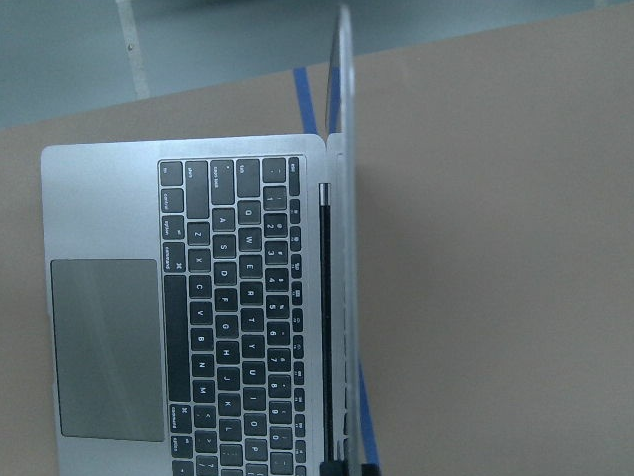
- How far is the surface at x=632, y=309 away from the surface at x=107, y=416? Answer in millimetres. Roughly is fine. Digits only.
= 409
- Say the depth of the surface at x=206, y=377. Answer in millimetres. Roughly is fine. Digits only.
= 335
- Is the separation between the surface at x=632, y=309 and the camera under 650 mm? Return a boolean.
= True
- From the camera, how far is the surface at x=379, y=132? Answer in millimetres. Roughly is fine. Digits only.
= 353
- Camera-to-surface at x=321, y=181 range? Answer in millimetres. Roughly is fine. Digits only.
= 329
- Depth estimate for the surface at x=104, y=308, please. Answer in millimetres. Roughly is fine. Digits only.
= 338
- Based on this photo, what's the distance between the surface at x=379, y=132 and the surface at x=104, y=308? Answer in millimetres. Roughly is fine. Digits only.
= 242
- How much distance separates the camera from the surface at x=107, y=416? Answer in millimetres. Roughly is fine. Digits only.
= 342
